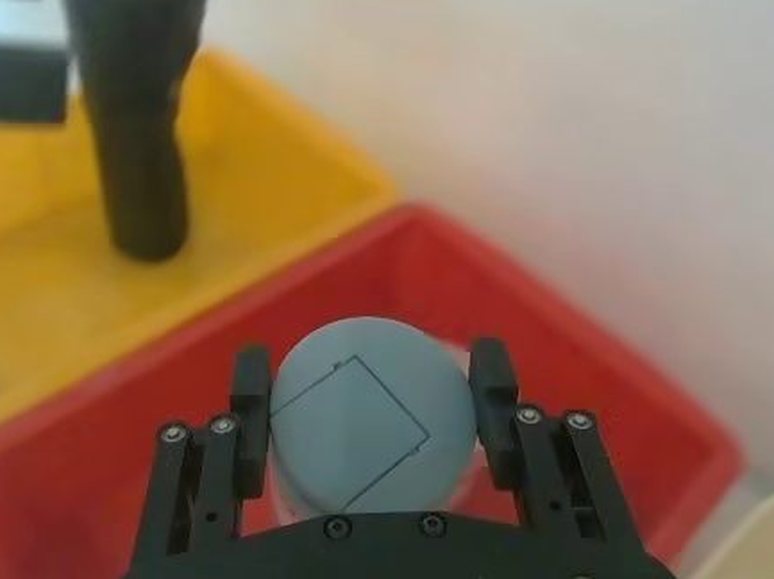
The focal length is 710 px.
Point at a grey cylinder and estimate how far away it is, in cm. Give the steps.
Location: (372, 424)
Opposite edges: (271, 422), (474, 407)
Apparent size = √((474 − 271)² + (422 − 407)²) = 204 px
Actual size ≈ 4.5 cm
Distance = focal length × actual size ÷ apparent size = 710 × 4.5 ÷ 204 = 15.7 cm
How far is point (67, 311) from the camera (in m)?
0.35
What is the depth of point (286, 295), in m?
0.30
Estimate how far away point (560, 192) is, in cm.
37.2
